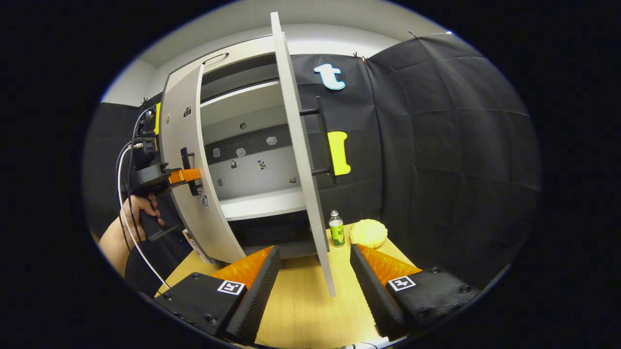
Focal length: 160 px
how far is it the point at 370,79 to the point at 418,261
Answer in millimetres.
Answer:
approximately 1311 mm
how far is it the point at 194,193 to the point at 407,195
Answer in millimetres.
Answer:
approximately 922 mm
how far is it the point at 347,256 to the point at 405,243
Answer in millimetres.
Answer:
approximately 514 mm
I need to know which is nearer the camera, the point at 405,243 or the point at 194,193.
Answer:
the point at 194,193
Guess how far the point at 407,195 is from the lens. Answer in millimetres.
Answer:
approximately 730 mm
